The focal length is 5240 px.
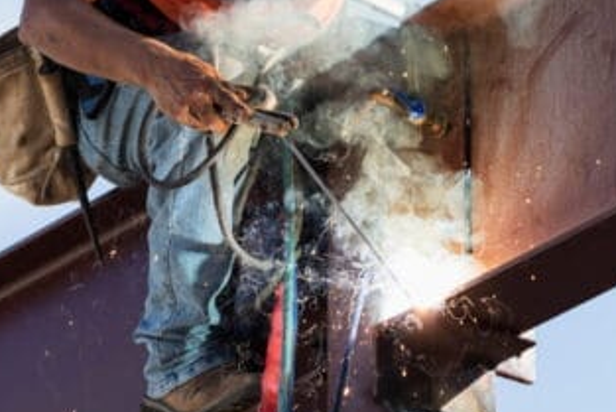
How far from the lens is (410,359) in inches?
373

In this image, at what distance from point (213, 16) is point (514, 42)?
0.61 meters

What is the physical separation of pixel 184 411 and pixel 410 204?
0.63 m

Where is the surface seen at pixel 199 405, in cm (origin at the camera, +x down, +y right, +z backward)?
(38, -20, -994)

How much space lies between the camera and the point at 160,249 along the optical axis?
1008 cm

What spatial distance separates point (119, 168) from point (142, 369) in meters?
0.46

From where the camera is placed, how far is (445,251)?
967 cm

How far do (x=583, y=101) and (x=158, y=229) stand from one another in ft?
3.35

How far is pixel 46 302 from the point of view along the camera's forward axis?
37.4ft

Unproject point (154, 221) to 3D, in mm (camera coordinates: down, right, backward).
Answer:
(31, -299, -10220)

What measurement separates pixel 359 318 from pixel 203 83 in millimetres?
517

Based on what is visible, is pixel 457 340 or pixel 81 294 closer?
pixel 457 340

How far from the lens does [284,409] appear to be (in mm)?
9516

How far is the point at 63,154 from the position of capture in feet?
34.8

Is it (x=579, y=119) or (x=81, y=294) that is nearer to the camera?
(x=579, y=119)

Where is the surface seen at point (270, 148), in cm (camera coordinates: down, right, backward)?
(-11, -7, -1000)

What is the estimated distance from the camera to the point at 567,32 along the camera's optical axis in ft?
31.8

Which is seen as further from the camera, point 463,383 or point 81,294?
point 81,294

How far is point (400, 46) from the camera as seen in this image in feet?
32.6

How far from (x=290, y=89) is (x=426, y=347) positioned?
715 millimetres

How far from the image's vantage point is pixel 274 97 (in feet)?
31.8
